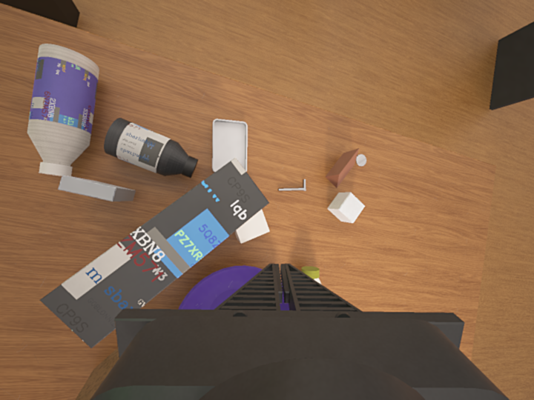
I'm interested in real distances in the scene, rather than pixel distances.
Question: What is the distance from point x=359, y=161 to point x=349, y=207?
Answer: 11 cm

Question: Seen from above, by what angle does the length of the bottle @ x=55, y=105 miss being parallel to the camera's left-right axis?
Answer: 83°

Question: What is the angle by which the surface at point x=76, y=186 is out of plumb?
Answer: 90°

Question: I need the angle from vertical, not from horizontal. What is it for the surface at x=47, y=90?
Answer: 81°

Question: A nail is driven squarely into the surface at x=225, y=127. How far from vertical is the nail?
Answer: 1°

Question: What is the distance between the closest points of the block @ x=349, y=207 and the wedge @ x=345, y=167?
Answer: 1 cm

